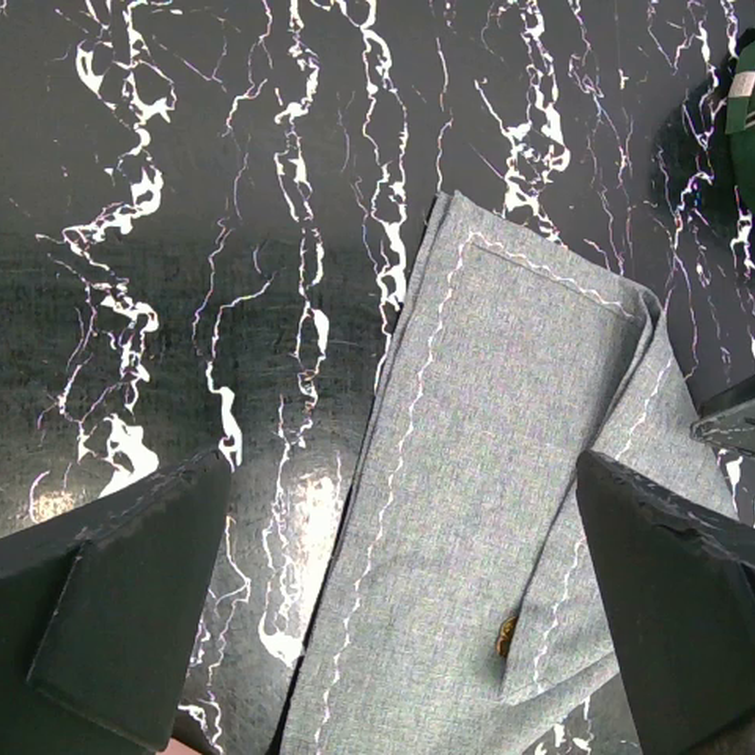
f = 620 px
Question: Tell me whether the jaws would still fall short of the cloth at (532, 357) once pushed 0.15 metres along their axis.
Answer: Yes

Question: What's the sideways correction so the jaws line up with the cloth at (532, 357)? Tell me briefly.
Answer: Around 0.083 metres right.

